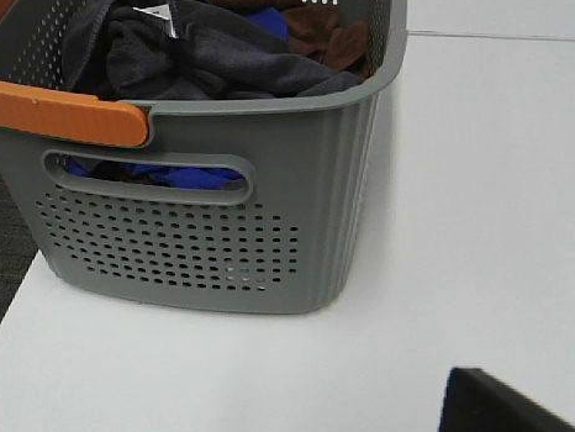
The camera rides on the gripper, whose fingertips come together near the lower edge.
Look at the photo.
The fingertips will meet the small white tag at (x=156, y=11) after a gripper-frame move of 0.04 meters to the left, 0.08 meters up and 0.36 meters forward.
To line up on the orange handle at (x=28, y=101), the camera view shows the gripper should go up.
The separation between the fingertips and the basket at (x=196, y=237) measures 0.26 meters.
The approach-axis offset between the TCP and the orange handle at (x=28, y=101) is 0.21 meters.
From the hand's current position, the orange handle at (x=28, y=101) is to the left.
